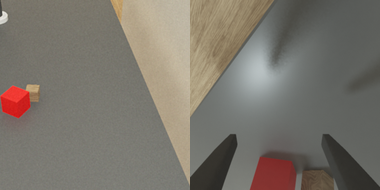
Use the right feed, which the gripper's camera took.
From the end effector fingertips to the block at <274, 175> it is 5.8in.
